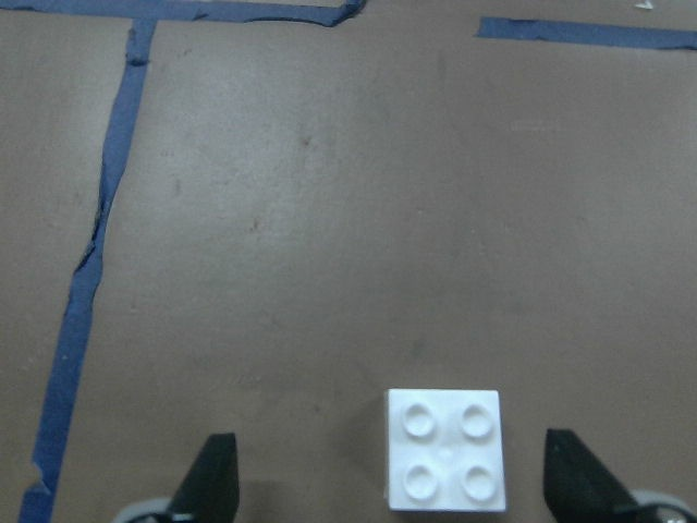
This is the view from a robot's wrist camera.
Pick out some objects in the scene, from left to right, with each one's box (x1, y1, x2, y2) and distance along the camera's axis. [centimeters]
1. blue tape strip: [19, 20, 156, 523]; 16.3 cm
2. white toy brick: [387, 389, 506, 512]; 14.2 cm
3. blue tape strip: [477, 17, 697, 50]; 20.6 cm

